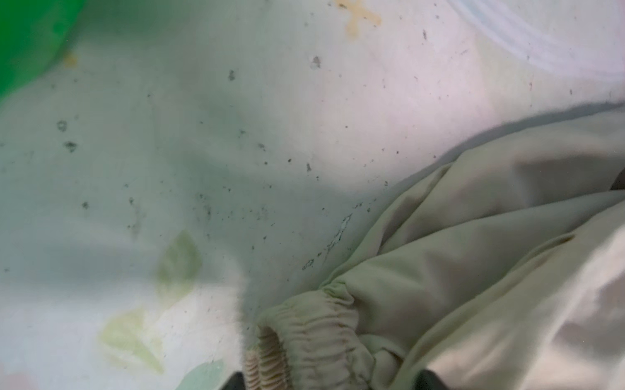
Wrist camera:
The real-world distance between the surface at 160,226 and the surface at 245,39 is approximately 7.8 cm.
Comparing how far the surface at 245,39 and the surface at 576,163 are from the camera, the nearer is the surface at 245,39.
Of the surface at 510,26 and the surface at 269,89, the camera is closer to the surface at 269,89.
Between the surface at 576,163 and the surface at 64,310, the distance is 29.6 cm.
The difference in camera distance, the surface at 297,252 minus the surface at 160,226, is 2.1 cm.
